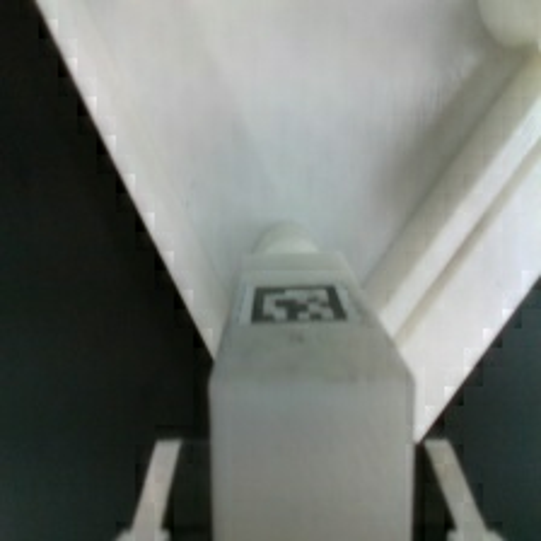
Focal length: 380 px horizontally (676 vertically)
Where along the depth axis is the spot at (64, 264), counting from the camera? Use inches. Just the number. 6.0
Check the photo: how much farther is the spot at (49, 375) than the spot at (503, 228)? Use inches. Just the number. 0.9
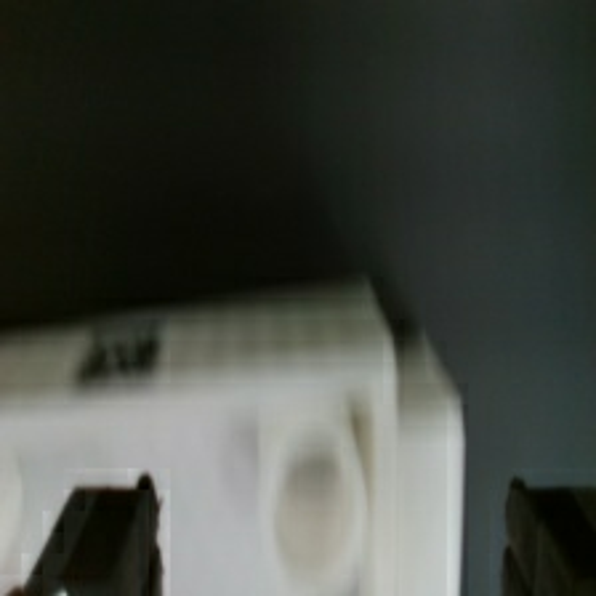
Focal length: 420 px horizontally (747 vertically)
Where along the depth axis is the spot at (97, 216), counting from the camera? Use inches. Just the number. 5.4
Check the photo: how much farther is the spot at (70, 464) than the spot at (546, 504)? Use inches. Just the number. 2.9
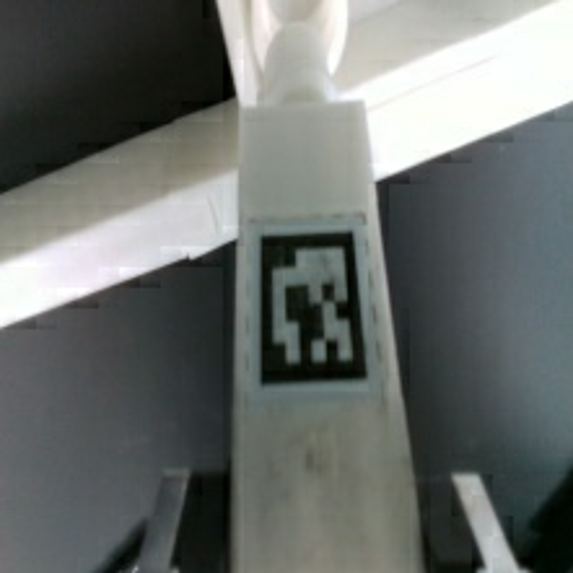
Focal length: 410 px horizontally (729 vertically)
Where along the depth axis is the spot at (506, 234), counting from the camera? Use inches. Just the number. 9.2
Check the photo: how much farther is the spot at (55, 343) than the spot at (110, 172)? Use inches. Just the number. 2.4
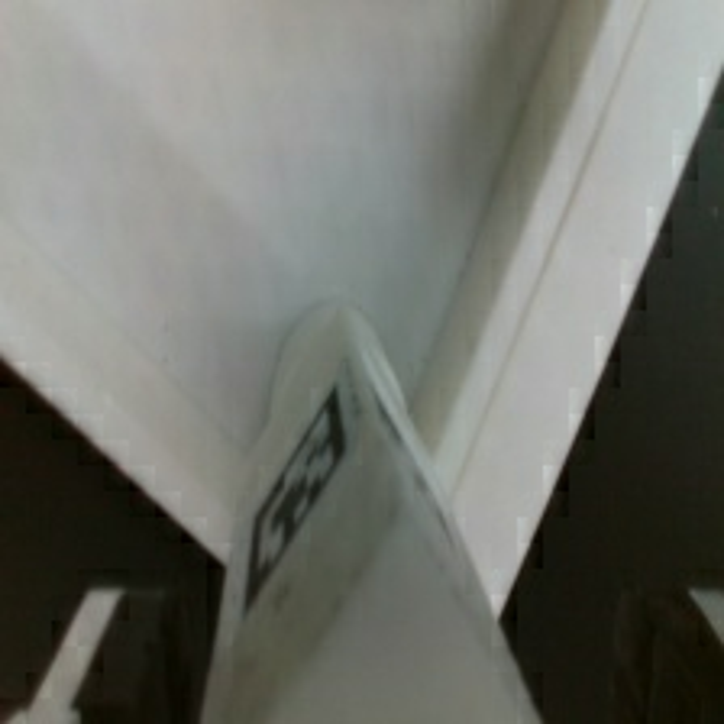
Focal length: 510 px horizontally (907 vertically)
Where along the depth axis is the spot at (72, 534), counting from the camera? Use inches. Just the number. 5.4
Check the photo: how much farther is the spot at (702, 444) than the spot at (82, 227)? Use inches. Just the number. 1.4
